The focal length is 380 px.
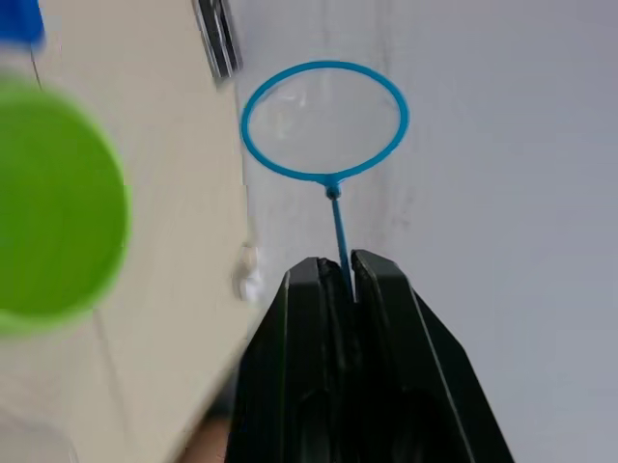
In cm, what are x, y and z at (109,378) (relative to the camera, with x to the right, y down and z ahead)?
(-18.5, 13.8, 34.6)

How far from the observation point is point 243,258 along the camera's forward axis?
0.612 m

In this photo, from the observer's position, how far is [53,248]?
21.0 cm

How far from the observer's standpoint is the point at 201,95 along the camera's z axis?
19.48 inches

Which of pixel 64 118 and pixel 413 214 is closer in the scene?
pixel 64 118

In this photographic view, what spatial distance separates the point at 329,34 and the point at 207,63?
0.194 meters

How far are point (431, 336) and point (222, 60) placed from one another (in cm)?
54.5

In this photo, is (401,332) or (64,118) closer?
(401,332)

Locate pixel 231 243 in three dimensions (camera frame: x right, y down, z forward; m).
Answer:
(-0.119, 0.021, 0.575)

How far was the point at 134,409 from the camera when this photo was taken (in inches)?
14.90

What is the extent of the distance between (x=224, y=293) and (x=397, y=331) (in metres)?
0.528

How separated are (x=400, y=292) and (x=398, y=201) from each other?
587 millimetres

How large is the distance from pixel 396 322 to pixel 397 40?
0.589m

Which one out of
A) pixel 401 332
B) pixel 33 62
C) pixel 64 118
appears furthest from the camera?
pixel 33 62

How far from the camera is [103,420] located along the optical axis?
34.0 cm

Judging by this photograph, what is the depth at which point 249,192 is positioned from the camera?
63.6cm

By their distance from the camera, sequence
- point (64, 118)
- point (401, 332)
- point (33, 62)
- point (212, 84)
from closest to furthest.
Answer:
1. point (401, 332)
2. point (64, 118)
3. point (33, 62)
4. point (212, 84)

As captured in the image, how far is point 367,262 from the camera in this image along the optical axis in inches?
3.14

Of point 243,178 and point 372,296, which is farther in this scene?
point 243,178

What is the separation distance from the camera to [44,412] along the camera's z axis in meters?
0.283

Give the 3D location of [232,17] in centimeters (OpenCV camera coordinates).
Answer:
(-11.1, -30.7, 54.0)

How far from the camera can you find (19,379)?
0.263 metres
